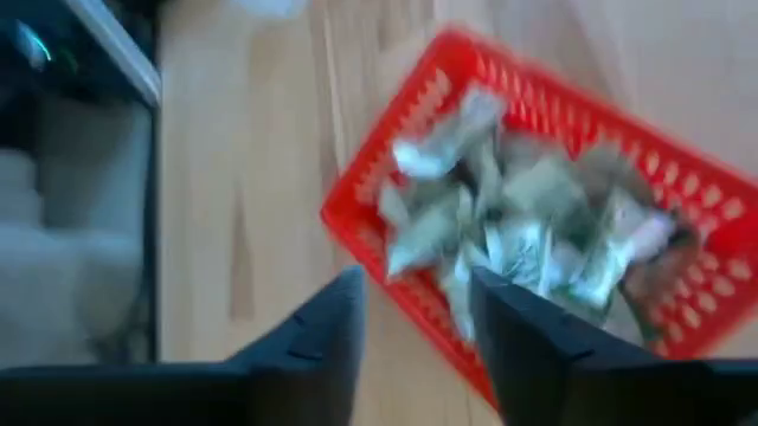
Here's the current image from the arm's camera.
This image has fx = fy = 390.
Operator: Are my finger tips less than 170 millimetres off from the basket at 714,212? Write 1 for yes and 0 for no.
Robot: 1
